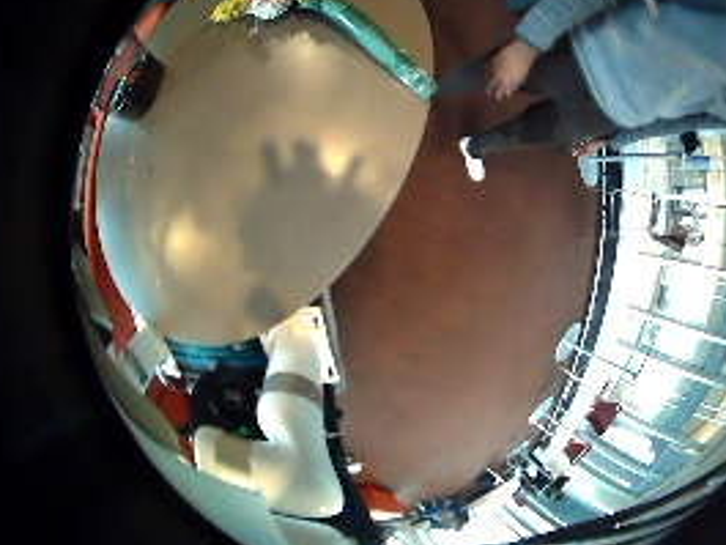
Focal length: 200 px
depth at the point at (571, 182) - 42.2 inches
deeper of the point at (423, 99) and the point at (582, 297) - The point at (582, 297)
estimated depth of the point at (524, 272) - 49.3 inches
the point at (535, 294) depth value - 53.0 inches
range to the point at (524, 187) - 40.8 inches
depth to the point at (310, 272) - 12.4 inches
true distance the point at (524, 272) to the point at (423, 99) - 61.0 inches
